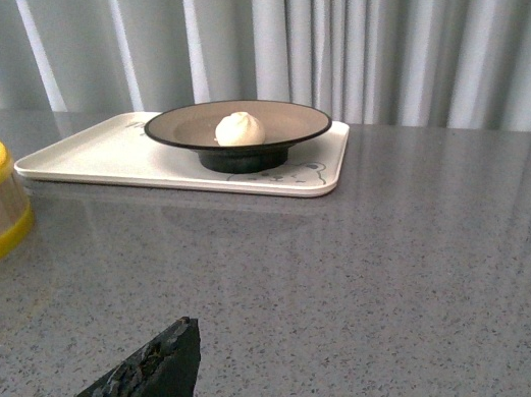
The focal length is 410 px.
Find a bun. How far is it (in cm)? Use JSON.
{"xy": [240, 128], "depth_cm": 46.6}
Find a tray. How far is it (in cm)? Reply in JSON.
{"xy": [110, 152], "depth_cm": 55.1}
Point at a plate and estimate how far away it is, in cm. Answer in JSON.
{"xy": [295, 122], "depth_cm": 55.7}
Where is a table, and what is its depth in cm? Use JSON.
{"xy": [426, 265], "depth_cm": 32.7}
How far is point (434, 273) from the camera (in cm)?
31.7
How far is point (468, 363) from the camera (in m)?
0.237
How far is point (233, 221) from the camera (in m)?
0.386
